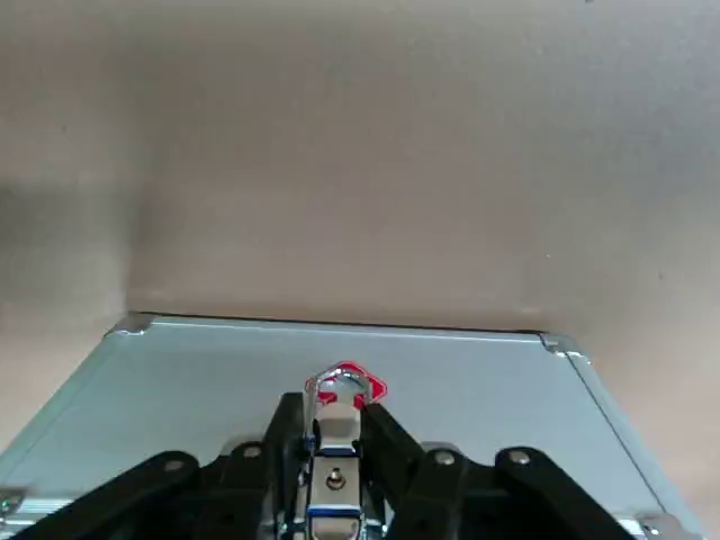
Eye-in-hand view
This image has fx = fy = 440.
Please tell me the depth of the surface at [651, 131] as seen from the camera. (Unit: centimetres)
around 19 centimetres
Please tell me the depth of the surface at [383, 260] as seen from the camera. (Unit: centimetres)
around 22 centimetres
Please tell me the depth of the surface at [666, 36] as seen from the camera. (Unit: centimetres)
around 17 centimetres
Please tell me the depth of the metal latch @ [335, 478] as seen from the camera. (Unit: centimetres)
around 14 centimetres
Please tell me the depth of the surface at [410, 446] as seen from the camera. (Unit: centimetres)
around 11 centimetres
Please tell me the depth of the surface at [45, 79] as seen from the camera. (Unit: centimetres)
around 18 centimetres
